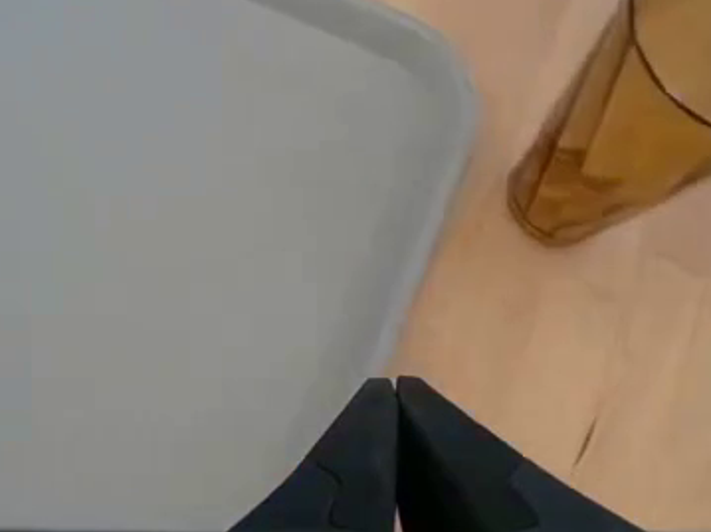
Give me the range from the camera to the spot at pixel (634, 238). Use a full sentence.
Looking through the camera, the spot at pixel (634, 238) is about 40.4 cm away.

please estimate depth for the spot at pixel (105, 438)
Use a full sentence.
Judging by eye, the spot at pixel (105, 438) is 31.5 cm from the camera.

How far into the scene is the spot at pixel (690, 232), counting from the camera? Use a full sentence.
The spot at pixel (690, 232) lies at roughly 41.2 cm from the camera.

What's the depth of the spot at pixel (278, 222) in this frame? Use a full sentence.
The camera's distance to the spot at pixel (278, 222) comes out to 36.7 cm.

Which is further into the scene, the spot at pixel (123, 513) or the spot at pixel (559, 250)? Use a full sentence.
When the spot at pixel (123, 513) and the spot at pixel (559, 250) are compared by camera distance, the farther is the spot at pixel (559, 250).

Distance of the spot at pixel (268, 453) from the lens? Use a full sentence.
The spot at pixel (268, 453) lies at roughly 32.6 cm from the camera.

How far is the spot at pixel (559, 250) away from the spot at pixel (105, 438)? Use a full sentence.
A straight line from the spot at pixel (559, 250) to the spot at pixel (105, 438) would be 27.8 cm long.

